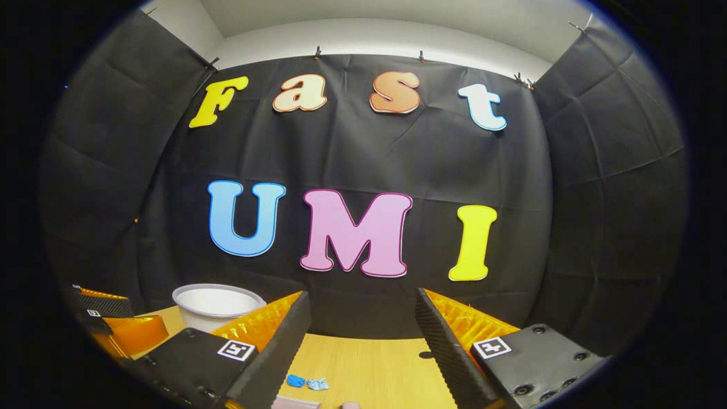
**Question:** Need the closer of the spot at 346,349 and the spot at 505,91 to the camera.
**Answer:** spot at 346,349

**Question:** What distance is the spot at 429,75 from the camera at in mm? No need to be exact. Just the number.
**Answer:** 726

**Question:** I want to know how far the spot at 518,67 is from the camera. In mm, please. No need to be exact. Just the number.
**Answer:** 771

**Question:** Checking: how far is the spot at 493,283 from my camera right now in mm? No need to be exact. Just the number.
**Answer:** 633

